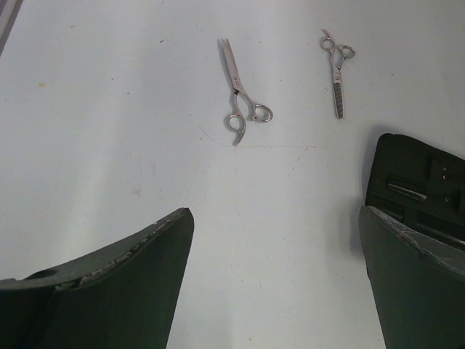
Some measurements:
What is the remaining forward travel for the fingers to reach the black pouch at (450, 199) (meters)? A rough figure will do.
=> 0.16m
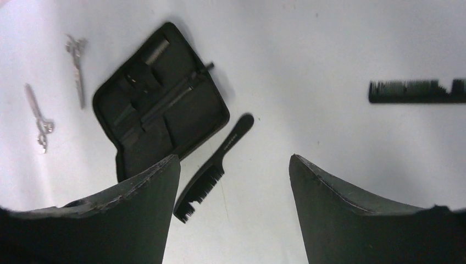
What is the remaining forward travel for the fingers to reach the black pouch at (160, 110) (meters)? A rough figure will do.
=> 0.19m
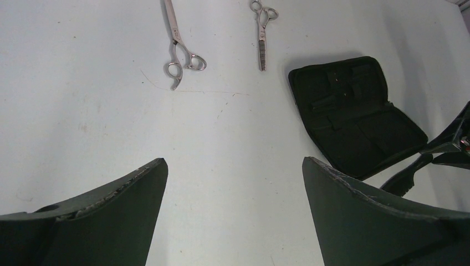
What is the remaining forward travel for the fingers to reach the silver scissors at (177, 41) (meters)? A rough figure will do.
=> 0.26m
